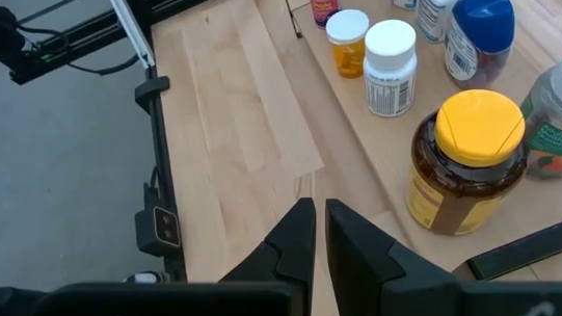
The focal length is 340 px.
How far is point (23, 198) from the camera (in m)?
1.691
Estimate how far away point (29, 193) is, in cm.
169.7
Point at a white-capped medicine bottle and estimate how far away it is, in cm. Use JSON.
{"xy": [391, 57], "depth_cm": 28.9}
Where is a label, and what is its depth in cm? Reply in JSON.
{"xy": [460, 50], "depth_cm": 32.5}
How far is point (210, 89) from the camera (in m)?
0.514
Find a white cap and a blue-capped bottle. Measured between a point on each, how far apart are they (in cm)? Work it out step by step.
White cap: at (391, 34), depth: about 29.6 cm
Blue-capped bottle: at (481, 27), depth: about 29.0 cm
Offset in the image plane: about 7.7 cm
Depth offset = 29.6 - 29.0 = 0.6 cm
Straight-line distance = sqrt(offset in the image plane^2 + depth offset^2) = sqrt(7.7^2 + 0.6^2) = 7.7 cm
